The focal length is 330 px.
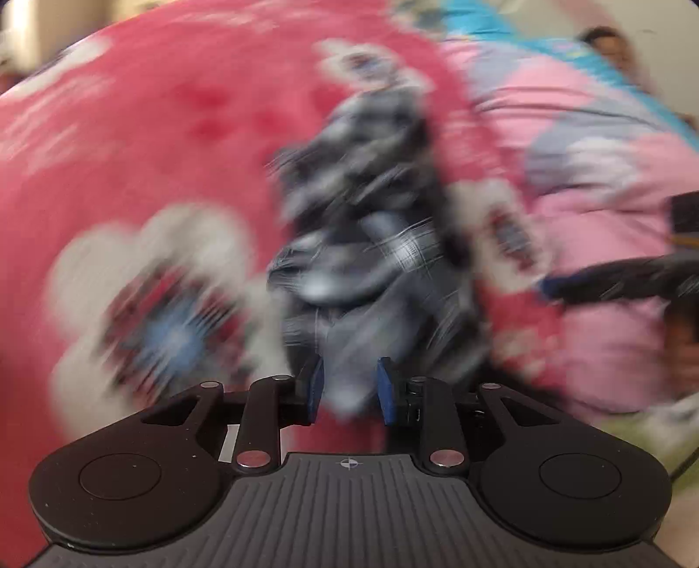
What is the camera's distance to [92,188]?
0.767 feet

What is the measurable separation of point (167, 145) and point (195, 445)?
0.34 metres

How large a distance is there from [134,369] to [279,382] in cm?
17.2

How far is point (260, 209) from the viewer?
0.985 feet

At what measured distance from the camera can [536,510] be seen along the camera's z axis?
0.135 ft

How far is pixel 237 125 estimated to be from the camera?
344 millimetres

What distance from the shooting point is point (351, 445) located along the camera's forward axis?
0.765 feet

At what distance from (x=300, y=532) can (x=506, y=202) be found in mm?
575

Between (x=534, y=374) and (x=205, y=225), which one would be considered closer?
(x=205, y=225)

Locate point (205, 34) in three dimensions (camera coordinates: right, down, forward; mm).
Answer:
(-256, -444, 399)

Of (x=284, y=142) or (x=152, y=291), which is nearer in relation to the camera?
(x=152, y=291)

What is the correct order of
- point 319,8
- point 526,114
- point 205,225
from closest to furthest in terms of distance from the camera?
point 205,225 → point 526,114 → point 319,8

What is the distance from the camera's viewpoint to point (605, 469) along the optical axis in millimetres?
46

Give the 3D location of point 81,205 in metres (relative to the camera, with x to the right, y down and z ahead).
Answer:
(-0.255, -0.078, 0.223)

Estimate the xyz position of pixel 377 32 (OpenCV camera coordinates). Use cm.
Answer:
(6.6, -67.0, 66.1)

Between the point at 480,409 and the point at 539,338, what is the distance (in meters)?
0.38

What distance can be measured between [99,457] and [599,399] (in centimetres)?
44.1

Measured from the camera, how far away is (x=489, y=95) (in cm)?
50.8

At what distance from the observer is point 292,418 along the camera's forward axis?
9.4cm

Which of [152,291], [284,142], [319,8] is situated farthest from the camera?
[319,8]

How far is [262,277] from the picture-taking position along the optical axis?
270 mm

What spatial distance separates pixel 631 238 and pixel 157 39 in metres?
0.80

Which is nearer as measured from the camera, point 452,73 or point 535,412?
point 535,412
